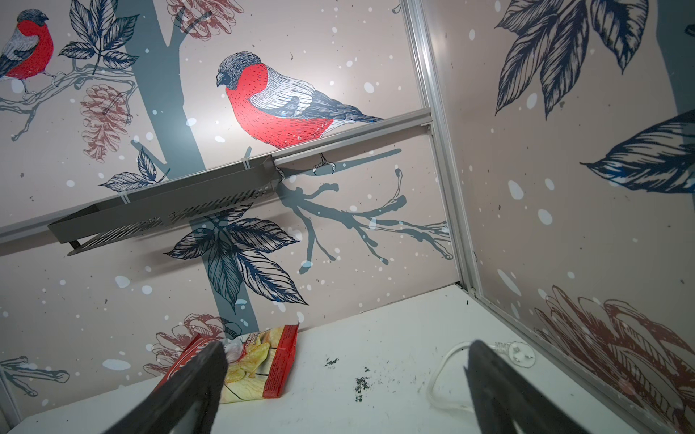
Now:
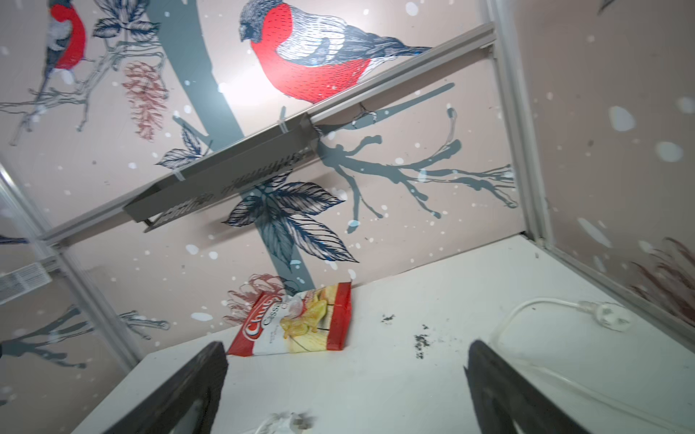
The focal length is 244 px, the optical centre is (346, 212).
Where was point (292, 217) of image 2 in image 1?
[244, 253]
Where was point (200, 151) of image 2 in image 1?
[154, 177]
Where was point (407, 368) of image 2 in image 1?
[345, 412]
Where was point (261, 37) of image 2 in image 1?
[237, 86]
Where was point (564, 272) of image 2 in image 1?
[487, 317]
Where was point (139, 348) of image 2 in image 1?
[16, 409]
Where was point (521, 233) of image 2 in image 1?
[456, 283]
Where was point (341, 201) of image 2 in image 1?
[296, 241]
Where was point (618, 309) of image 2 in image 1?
[524, 347]
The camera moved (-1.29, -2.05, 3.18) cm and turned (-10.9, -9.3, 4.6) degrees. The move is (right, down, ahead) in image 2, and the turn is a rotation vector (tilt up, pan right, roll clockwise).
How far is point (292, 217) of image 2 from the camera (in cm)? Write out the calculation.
Match in image 1: (244, 253)
Lens distortion: small
Without the rotation = (244, 253) rotated by (10.9, 9.3, -4.6) degrees = (291, 211)
Shift in y = 211 - 217 = -6 px, too small to triangulate
Estimated depth ≈ 64.7 cm
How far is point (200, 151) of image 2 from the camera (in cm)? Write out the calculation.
Match in image 1: (154, 177)
Lens distortion: small
Without the rotation = (154, 177) rotated by (10.9, 9.3, -4.6) degrees = (202, 147)
Shift in y = 147 - 151 = -4 px, too small to triangulate
Estimated depth ≈ 61.6 cm
